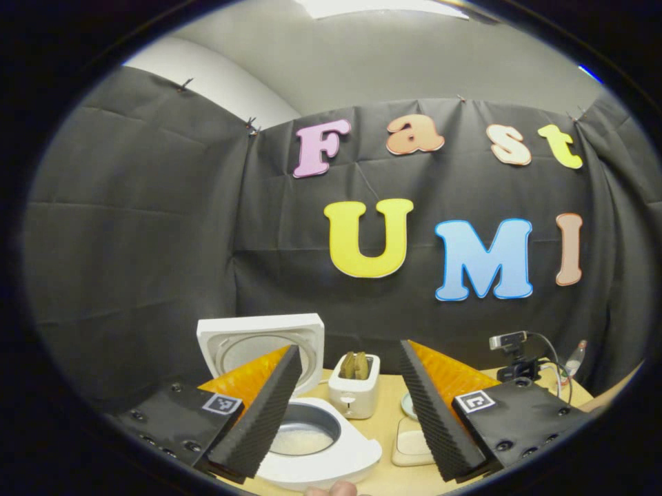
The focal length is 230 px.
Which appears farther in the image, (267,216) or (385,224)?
(267,216)

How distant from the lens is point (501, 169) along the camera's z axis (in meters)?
0.61

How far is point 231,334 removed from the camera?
34.4cm

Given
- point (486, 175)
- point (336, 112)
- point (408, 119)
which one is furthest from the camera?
point (336, 112)

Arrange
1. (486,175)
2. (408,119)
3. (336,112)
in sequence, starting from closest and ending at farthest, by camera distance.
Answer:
(486,175) < (408,119) < (336,112)

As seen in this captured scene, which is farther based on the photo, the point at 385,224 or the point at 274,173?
the point at 274,173

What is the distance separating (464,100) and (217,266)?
58.90 inches

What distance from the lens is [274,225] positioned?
982 mm

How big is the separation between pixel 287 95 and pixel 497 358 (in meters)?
3.43

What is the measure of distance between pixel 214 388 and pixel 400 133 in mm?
1056

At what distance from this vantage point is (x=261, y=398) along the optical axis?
7.7 cm

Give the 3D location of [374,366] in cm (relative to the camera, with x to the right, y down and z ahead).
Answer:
(12.9, 42.4, 59.3)

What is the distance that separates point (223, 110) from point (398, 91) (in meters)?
2.06

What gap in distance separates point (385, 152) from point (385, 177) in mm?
141

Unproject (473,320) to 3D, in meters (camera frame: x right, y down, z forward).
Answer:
(0.513, 0.302, 0.638)

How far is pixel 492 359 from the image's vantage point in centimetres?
59.9

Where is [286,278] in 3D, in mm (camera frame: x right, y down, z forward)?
(-191, 148, 920)

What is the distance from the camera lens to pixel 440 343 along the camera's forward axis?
68.3 centimetres

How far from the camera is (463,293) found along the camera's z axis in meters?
0.65

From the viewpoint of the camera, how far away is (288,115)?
2.35 m

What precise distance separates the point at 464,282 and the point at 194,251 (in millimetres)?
1088

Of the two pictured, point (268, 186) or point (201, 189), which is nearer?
point (201, 189)

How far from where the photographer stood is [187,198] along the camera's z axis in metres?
0.81
